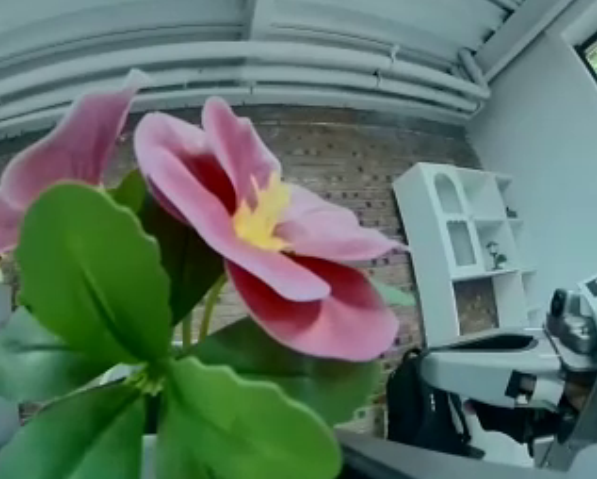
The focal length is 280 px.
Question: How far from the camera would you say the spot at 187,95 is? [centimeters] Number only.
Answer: 158

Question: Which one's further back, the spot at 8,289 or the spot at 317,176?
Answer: spot at 317,176

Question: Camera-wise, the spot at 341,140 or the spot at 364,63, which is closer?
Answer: spot at 364,63

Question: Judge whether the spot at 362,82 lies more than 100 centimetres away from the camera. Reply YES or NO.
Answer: YES

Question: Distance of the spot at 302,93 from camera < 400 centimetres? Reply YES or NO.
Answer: YES

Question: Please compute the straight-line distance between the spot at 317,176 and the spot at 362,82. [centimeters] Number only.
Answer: 74

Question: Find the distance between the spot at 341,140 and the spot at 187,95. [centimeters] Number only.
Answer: 107

